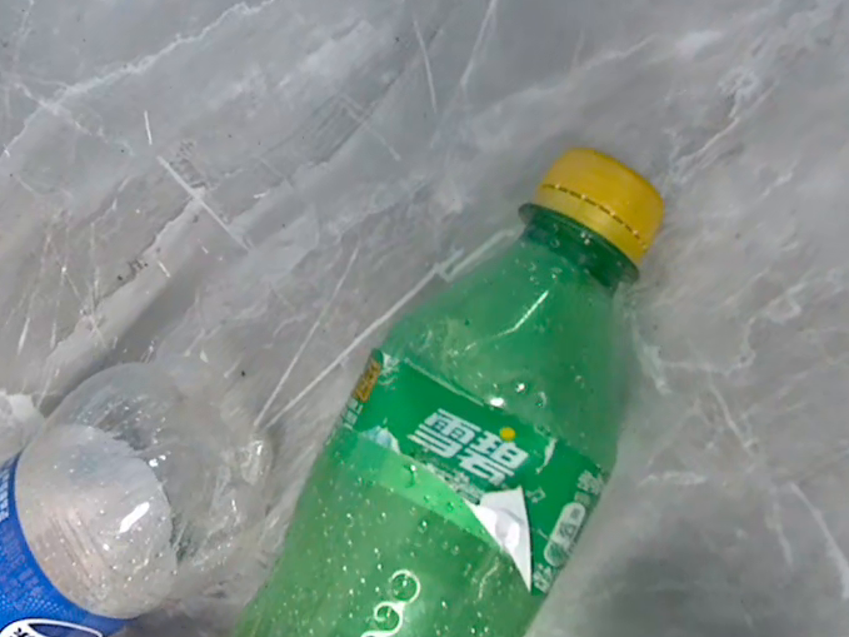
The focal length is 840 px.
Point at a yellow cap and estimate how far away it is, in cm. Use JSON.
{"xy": [598, 190], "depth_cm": 19.3}
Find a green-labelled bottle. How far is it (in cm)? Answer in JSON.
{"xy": [465, 462], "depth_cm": 17.4}
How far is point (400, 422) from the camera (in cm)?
17.9
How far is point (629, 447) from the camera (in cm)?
21.3
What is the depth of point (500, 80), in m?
0.24
